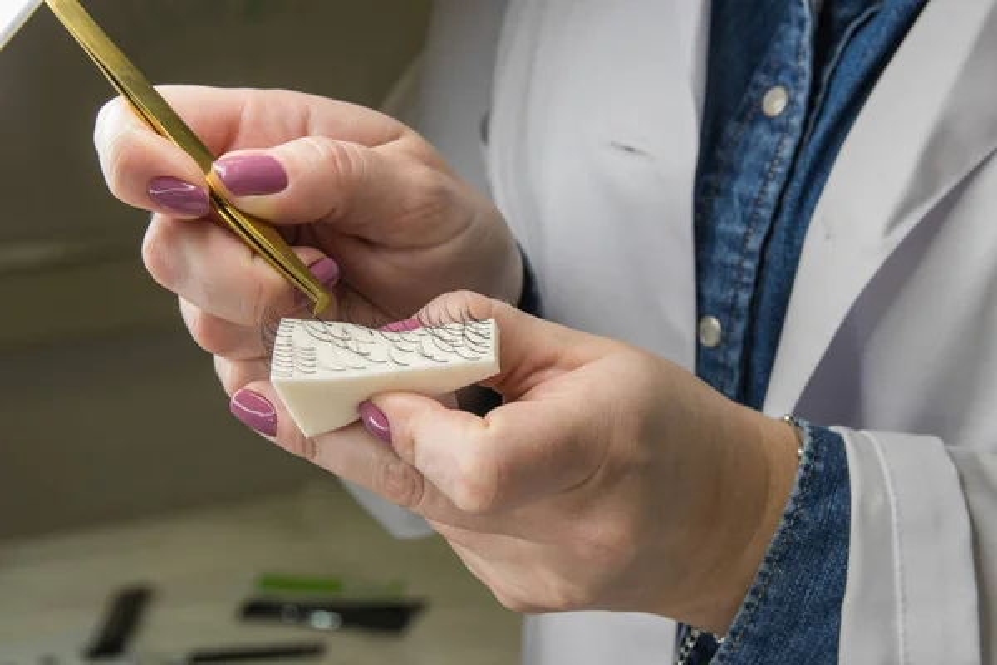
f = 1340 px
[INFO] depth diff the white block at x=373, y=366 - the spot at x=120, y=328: -0.305 metres.
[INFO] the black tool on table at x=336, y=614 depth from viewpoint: 0.681 metres.
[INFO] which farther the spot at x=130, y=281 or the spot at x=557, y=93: The spot at x=130, y=281.
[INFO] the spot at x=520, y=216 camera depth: 0.519 metres.
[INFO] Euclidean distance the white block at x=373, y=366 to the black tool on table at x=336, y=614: 0.371 metres.
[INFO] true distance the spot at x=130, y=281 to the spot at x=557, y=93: 0.241 metres.
